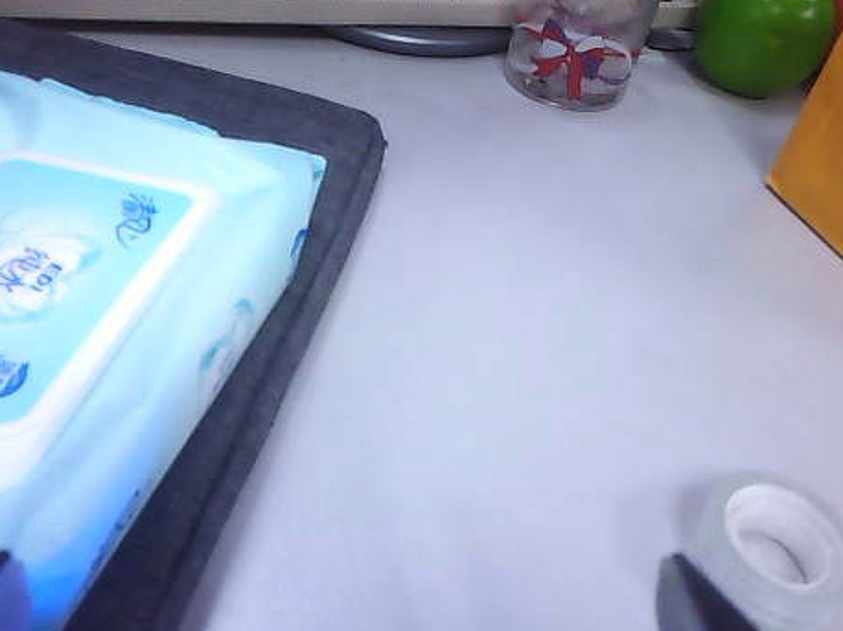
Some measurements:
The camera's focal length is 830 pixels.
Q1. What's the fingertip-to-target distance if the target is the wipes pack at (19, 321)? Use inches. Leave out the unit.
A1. 5.3

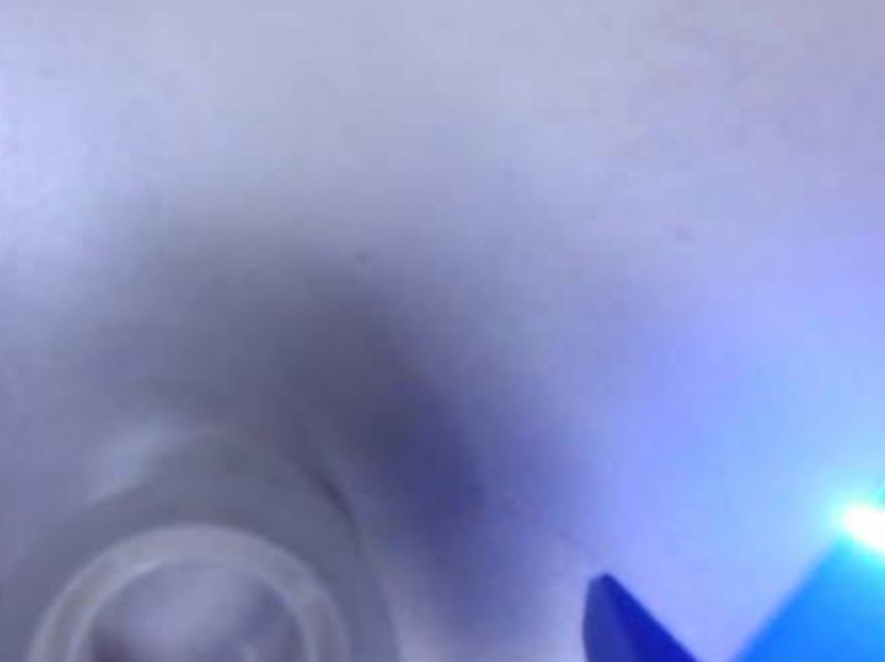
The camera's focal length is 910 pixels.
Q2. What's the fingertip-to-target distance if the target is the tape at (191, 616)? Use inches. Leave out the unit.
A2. 1.1

